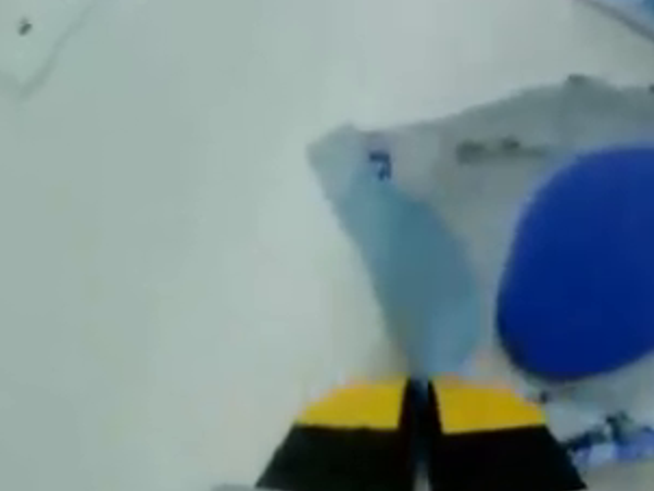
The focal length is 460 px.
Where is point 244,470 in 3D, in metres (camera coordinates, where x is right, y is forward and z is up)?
(-0.035, 0.162, -0.087)

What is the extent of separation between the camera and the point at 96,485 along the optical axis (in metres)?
0.16

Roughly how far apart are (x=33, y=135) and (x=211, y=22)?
104 millimetres

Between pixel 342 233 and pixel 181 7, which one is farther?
pixel 181 7

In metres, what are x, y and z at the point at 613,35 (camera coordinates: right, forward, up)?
(0.145, 0.186, 0.107)

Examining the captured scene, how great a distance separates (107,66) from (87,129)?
3.3 cm

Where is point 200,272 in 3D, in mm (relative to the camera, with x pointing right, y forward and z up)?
(-49, 175, -11)

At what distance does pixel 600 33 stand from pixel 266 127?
0.17 metres

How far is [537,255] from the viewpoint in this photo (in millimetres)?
145

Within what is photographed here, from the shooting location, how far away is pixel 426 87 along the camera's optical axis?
18.4 centimetres

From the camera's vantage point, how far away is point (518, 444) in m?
0.08

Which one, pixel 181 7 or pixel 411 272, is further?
pixel 181 7

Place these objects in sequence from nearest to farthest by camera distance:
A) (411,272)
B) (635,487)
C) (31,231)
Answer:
(411,272), (635,487), (31,231)

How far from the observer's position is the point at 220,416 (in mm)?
166

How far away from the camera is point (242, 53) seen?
7.49 inches

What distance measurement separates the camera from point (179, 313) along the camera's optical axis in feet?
0.57

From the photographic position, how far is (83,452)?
0.16 m

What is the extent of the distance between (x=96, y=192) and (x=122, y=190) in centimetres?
1.4

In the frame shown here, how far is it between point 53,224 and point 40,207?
0.01m

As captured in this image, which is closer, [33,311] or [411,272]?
[411,272]

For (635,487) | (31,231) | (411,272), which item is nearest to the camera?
(411,272)

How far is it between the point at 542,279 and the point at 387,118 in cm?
8.9

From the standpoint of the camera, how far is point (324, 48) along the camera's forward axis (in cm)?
18.9
